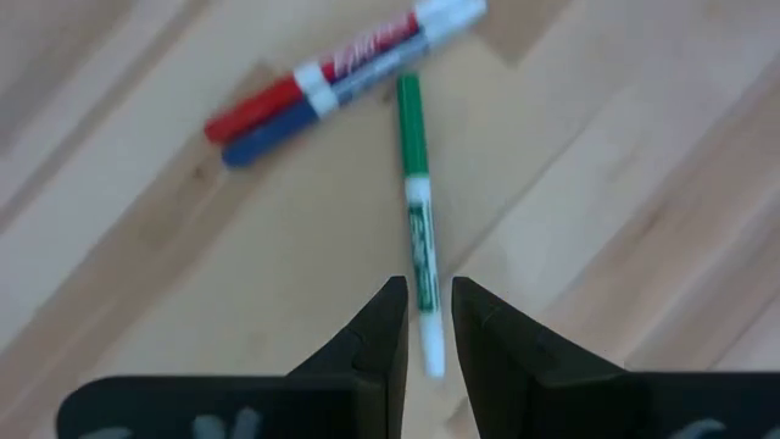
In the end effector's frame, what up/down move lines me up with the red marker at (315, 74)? up: 5.5 centimetres
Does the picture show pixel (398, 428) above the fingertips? no
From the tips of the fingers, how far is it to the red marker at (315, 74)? 11.2 centimetres
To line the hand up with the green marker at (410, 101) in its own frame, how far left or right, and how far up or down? left: 0.3 centimetres, up: 4.3 centimetres
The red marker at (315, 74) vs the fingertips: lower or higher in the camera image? higher
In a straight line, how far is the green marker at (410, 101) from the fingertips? 9.7 centimetres
